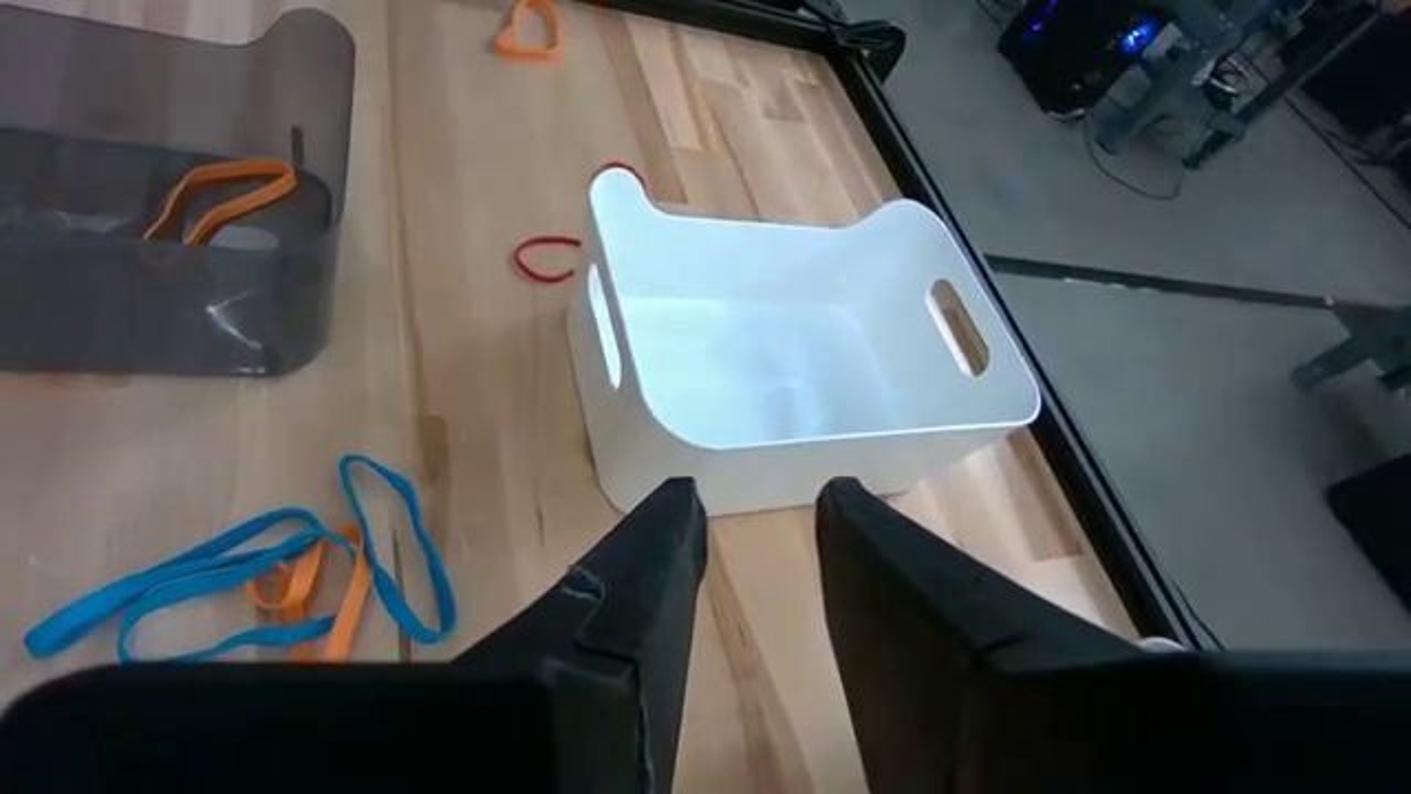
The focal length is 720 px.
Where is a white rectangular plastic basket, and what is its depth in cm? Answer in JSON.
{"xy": [770, 362], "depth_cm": 38.5}
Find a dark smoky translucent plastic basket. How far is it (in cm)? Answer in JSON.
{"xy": [133, 263], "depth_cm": 21.6}
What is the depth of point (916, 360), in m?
0.390
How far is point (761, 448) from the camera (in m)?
0.256
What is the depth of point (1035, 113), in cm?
297.5
